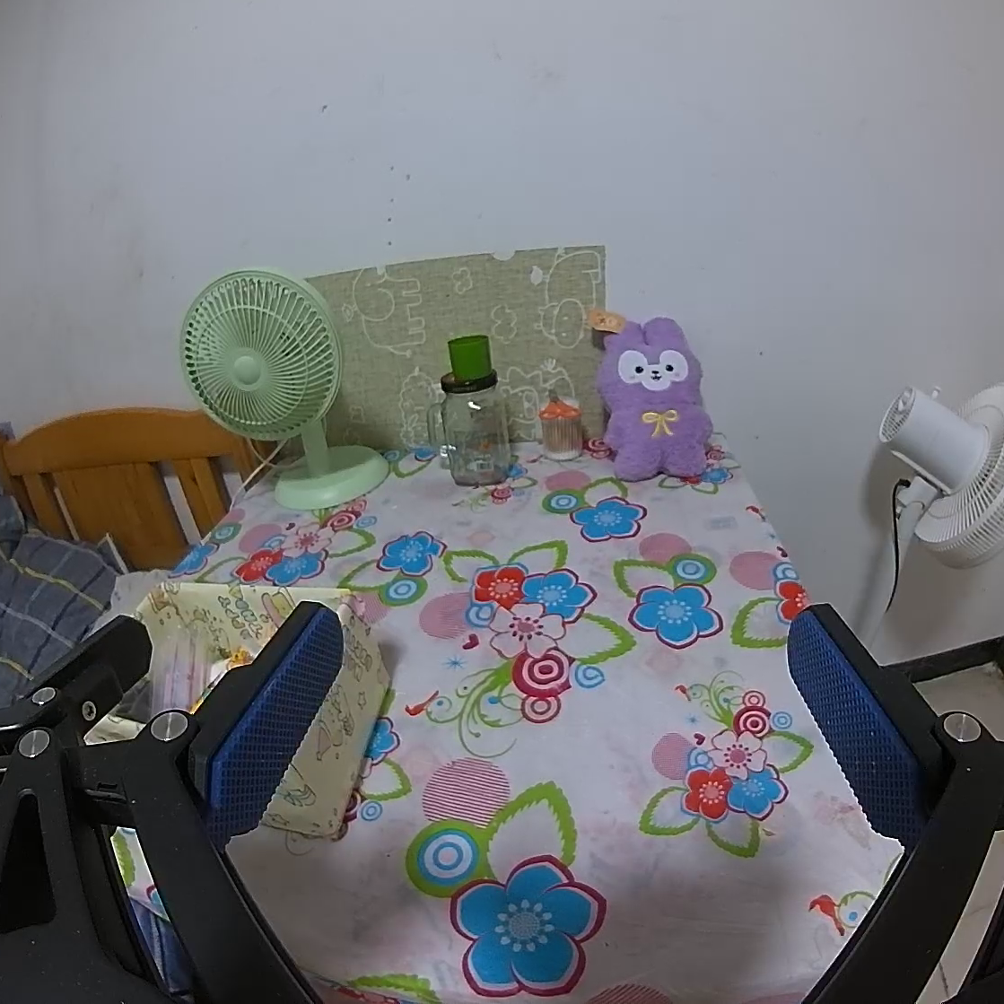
The true width of the purple plush bunny is 13.0 centimetres.
The distance of the white floor fan located at (973, 466) from the purple plush bunny located at (657, 404) is about 46.8 centimetres.
The pale green fabric box appears at a camera distance of 30.4 centimetres.
